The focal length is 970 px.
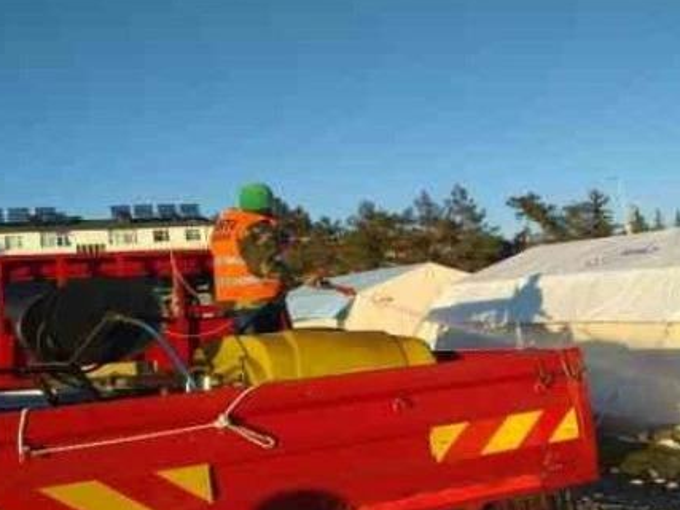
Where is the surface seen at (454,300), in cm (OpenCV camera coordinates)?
(248, 98, 2091)

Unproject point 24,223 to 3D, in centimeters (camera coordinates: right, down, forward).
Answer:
(-2132, -212, 6826)

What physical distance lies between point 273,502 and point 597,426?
10056 millimetres

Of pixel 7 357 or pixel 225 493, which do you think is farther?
pixel 7 357

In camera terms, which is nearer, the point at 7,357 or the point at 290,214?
the point at 7,357

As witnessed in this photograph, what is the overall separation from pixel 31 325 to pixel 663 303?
33.6ft

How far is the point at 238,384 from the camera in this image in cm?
506

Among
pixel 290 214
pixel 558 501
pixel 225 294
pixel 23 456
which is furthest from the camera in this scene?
pixel 290 214

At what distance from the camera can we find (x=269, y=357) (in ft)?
15.9

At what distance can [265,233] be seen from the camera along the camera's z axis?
6.40m

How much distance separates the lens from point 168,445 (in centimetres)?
407

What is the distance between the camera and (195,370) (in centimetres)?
560

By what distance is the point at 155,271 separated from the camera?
6.34 meters

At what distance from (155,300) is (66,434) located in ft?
4.69

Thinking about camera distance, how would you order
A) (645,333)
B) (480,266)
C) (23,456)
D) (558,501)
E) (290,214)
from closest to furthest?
1. (23,456)
2. (558,501)
3. (645,333)
4. (480,266)
5. (290,214)

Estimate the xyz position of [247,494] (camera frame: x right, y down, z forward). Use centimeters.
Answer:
(-39, 103, 423)

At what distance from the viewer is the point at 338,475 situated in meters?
4.39

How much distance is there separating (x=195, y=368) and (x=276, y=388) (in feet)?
4.84

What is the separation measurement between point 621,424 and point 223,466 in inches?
400

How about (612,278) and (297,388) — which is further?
(612,278)

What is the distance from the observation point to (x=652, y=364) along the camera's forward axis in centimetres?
1323

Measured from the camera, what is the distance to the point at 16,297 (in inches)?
229

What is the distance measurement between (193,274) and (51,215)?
67.5m
